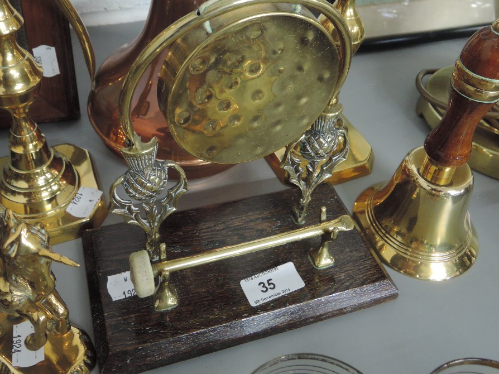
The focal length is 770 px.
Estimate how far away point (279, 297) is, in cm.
49.7
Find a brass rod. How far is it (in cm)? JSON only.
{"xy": [252, 246], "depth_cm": 49.2}
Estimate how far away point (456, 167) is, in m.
0.52
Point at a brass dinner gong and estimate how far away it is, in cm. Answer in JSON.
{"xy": [223, 247], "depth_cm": 50.3}
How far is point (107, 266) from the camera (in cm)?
49.9
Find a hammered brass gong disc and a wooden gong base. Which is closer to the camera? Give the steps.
Hammered brass gong disc: pixel (250, 87), depth ≈ 41.7 cm
Wooden gong base: pixel (221, 282), depth ≈ 50.1 cm
Comparison: 41.7 < 50.1
Closer: hammered brass gong disc
